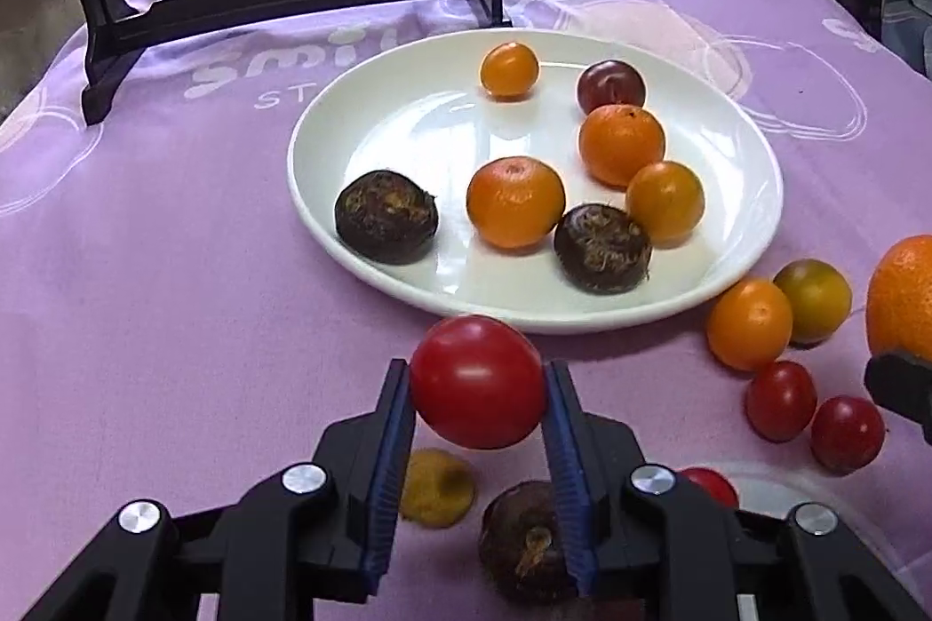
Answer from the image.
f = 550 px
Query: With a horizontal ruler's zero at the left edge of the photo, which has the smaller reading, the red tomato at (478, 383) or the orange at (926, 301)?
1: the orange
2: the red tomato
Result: 2
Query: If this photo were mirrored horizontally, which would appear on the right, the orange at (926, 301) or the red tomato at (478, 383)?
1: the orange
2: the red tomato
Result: 2
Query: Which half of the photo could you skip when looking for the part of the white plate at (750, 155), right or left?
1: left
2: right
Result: 1
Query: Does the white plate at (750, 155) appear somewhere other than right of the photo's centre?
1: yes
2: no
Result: 2
